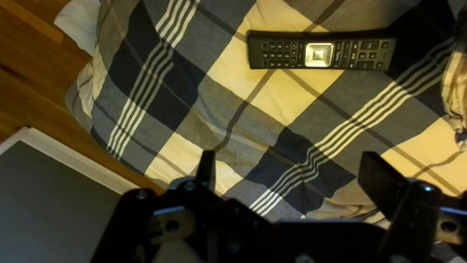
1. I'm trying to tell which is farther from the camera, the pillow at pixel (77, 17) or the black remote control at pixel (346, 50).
The pillow.
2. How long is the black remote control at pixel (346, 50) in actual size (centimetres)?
Around 18.1 cm.
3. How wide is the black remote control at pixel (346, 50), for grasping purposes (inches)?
Around 1.8 in.
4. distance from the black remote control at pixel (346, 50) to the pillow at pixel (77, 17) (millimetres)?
Around 1099 mm.
